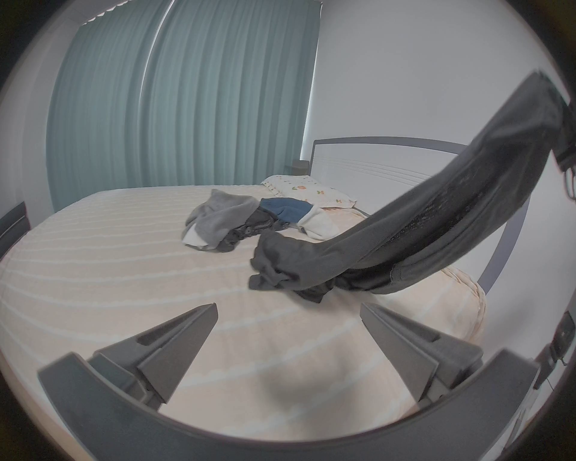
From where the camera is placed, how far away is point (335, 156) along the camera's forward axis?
3.407 feet

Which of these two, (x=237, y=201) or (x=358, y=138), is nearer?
(x=237, y=201)

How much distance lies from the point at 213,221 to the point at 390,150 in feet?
2.73

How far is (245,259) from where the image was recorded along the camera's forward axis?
38.6 cm

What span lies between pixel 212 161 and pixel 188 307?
58.58 inches

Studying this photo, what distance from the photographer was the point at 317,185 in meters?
0.92

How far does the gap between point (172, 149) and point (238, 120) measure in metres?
0.68

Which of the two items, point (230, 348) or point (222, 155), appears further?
point (222, 155)

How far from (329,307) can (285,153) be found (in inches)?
65.53

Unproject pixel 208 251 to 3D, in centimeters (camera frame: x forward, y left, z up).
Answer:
(39.1, 21.2, -5.7)

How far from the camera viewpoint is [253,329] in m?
0.22

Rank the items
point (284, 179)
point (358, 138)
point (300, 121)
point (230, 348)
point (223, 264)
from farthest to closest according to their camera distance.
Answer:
1. point (300, 121)
2. point (284, 179)
3. point (358, 138)
4. point (223, 264)
5. point (230, 348)

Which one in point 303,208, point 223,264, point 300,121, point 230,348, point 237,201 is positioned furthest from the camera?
point 300,121

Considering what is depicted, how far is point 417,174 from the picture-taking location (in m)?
0.52

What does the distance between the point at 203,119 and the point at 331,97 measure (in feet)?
3.78

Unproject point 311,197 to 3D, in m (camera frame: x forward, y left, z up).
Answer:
(0.825, -0.133, 0.177)

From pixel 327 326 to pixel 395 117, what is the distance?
3.034 ft

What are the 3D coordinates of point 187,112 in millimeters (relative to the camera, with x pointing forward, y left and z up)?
(1054, 914, 1078)

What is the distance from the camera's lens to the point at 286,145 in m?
1.57

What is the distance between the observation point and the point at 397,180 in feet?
2.03

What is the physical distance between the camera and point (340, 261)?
0.586ft

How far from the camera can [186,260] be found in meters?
0.34

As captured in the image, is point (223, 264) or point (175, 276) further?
point (223, 264)
